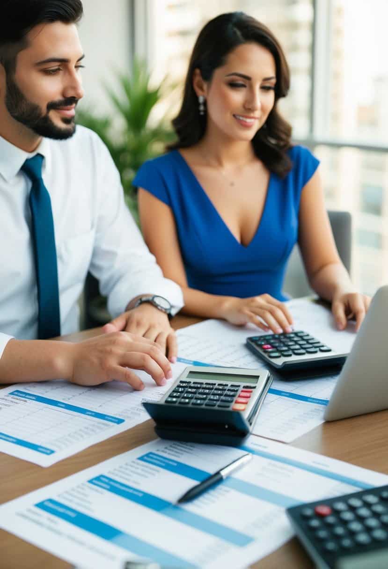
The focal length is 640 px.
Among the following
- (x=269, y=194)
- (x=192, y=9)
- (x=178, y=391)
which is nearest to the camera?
(x=178, y=391)

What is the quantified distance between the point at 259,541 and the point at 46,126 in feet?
3.51

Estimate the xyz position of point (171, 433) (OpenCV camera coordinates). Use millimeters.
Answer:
(-32, 208, 898)

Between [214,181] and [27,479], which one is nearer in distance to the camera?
[27,479]

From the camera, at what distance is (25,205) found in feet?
4.89

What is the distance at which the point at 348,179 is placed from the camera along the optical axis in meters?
4.18

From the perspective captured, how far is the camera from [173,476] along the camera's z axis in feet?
2.65

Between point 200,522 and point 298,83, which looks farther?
point 298,83

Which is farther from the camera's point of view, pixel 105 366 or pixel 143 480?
pixel 105 366

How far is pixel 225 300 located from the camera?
5.05ft

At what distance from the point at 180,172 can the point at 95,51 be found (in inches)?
114

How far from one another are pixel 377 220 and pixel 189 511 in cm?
369

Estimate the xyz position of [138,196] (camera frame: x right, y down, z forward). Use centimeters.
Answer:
(-18, -28, 204)

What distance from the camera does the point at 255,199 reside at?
6.66 feet

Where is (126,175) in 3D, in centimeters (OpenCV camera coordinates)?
(-42, -67, 393)

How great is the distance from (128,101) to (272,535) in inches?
139

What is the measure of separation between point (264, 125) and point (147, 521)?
5.23 ft

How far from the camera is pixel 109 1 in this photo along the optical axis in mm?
4617

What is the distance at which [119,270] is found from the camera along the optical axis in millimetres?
1644

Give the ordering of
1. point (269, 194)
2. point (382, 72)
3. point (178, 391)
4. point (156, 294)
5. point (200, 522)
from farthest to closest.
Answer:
point (382, 72) > point (269, 194) > point (156, 294) > point (178, 391) > point (200, 522)

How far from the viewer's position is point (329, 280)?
5.80 feet

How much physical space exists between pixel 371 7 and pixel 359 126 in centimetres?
68

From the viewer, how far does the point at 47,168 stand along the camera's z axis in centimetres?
162
